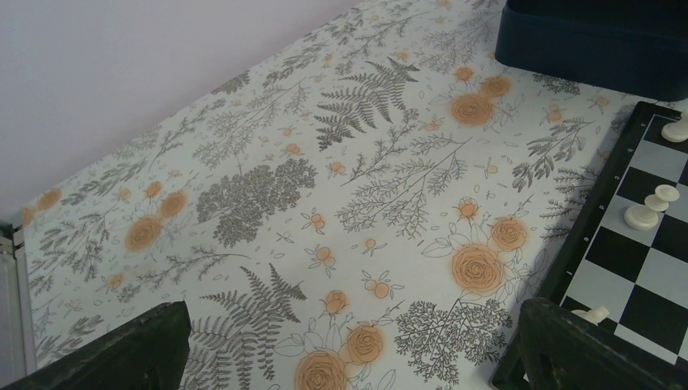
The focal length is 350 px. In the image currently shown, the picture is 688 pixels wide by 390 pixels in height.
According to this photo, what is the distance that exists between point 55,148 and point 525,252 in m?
0.52

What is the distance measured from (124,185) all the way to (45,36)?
162 millimetres

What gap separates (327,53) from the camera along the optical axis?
18.24 inches

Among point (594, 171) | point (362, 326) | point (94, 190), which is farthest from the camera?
point (94, 190)

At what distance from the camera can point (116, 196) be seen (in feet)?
1.31

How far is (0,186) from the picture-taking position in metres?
0.41

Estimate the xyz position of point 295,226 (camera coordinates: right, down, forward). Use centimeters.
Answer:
(-4.7, 3.0, 33.1)

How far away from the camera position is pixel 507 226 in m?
0.29

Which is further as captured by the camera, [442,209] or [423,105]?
[423,105]

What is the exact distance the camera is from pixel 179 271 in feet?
1.08

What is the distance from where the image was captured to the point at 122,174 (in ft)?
1.36

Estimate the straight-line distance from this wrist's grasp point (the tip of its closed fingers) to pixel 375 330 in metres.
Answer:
0.19

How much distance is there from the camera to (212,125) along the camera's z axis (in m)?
0.43

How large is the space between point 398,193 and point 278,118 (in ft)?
0.58

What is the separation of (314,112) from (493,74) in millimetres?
204

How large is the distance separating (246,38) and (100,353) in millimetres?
468

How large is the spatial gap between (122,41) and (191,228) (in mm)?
222

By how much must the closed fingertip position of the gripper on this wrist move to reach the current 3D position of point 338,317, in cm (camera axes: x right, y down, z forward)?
(-0.7, 6.3, 18.3)

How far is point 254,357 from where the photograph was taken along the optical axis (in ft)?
0.90

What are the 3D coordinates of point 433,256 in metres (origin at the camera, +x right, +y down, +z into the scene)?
(0.073, 0.051, 0.290)

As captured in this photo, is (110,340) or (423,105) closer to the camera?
(110,340)

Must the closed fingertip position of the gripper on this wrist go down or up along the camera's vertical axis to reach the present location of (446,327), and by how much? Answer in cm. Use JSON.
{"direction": "down", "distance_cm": 6.4}

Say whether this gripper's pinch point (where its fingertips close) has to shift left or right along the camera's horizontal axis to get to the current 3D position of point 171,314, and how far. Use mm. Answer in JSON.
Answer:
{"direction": "left", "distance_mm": 46}

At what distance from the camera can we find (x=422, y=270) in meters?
0.28

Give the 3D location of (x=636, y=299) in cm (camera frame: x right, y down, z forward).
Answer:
(19.2, 7.0, 23.0)

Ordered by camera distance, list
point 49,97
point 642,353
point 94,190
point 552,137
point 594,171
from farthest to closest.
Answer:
point 94,190 > point 49,97 > point 552,137 > point 594,171 > point 642,353

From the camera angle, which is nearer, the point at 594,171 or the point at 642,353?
the point at 642,353
